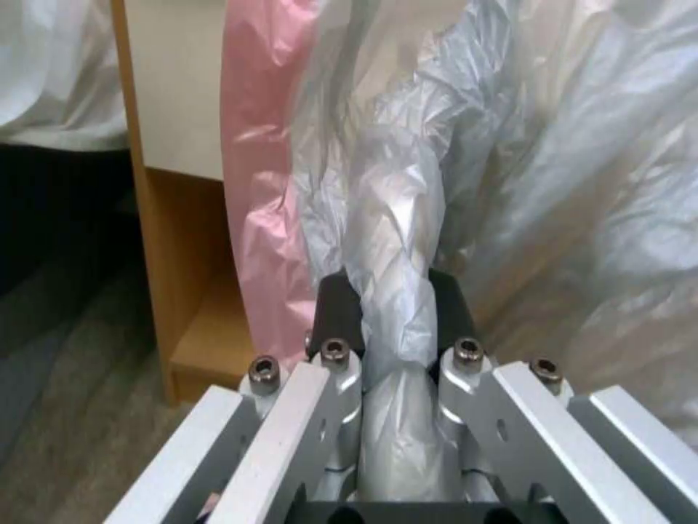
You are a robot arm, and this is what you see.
### If I'm looking through this camera, how far away is the point at (94, 400)? (Unit: millimeters) Answer in a sentence.
The z-distance from the camera to the point at (94, 400) is 516 millimetres.

### Not the pixel distance, the real one: how far is the point at (458, 338) from the point at (480, 208)? (Unit: millimeters) Answer in a sentence.
The distance from the point at (458, 338) to the point at (480, 208) is 68 millimetres.

### does the camera sit more than 70 millimetres from the point at (332, 255)
(Y/N)
Y

### Looking at this photo, what's the depth of the point at (458, 338)? (Unit: millimeters) Answer in a sentence.
The point at (458, 338) is at a depth of 100 millimetres.

